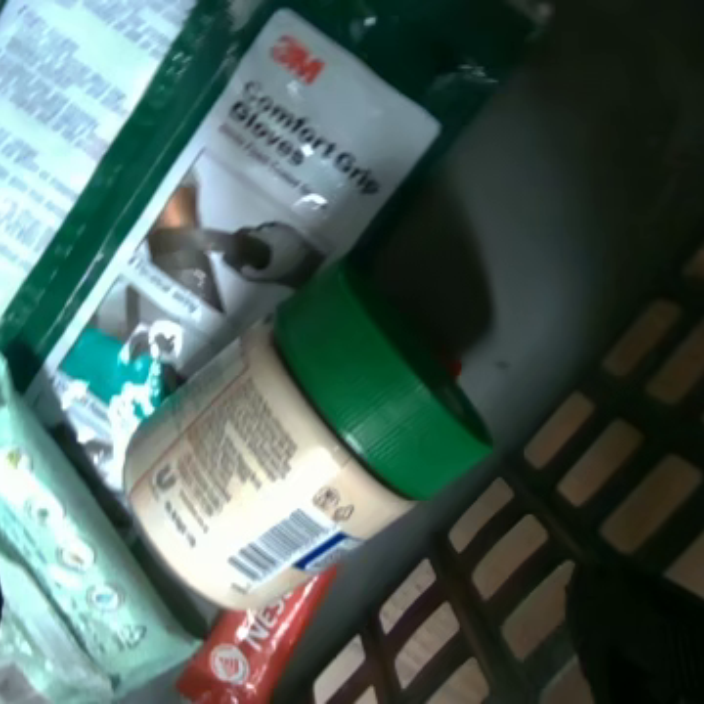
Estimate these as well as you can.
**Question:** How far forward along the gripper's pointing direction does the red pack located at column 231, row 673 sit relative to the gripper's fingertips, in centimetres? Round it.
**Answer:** 8 centimetres

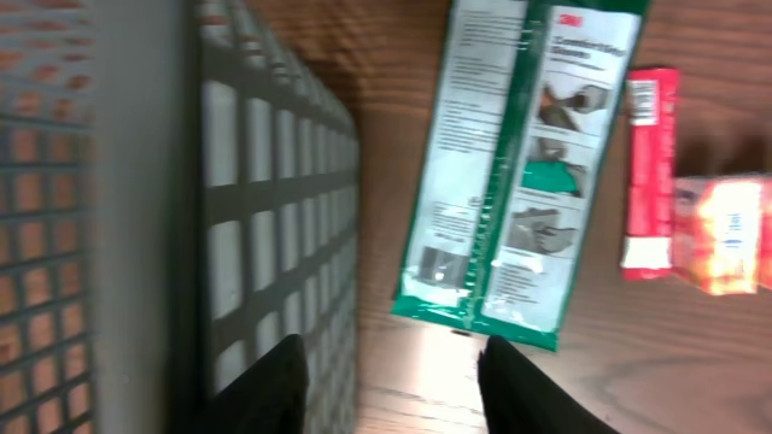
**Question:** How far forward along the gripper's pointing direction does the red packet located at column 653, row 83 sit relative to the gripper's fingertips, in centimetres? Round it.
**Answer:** 22 centimetres

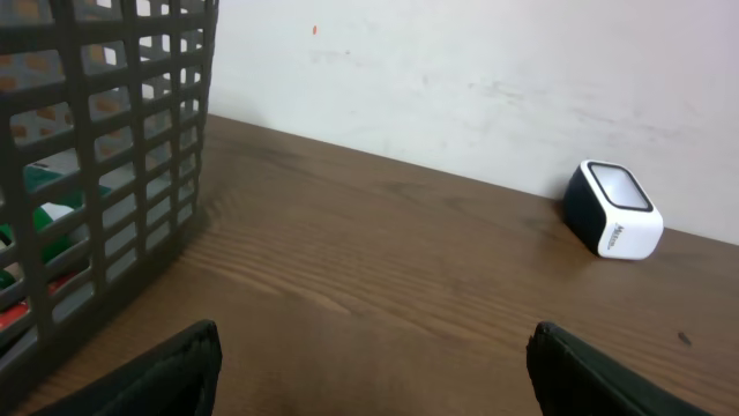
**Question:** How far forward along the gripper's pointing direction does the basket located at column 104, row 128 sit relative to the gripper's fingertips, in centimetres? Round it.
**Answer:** 11 centimetres

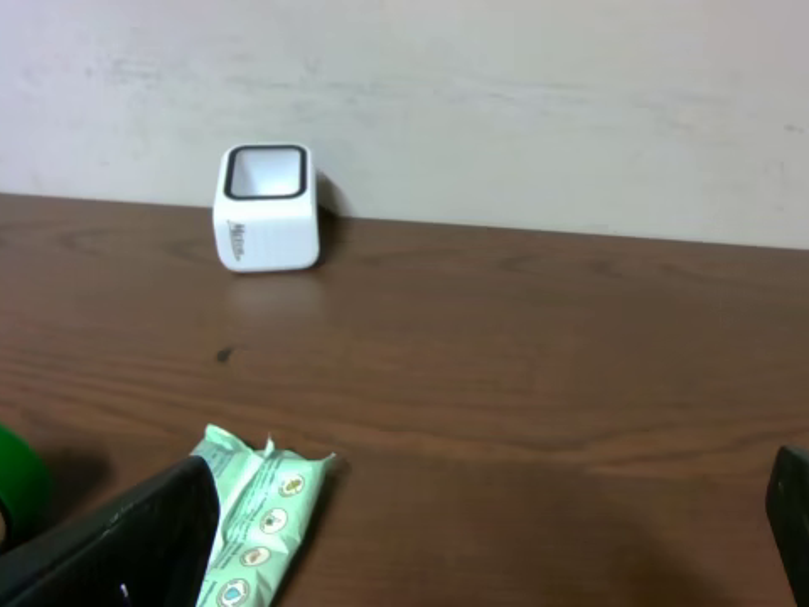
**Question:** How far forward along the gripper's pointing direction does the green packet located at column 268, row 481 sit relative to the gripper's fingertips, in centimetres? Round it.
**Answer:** 13 centimetres

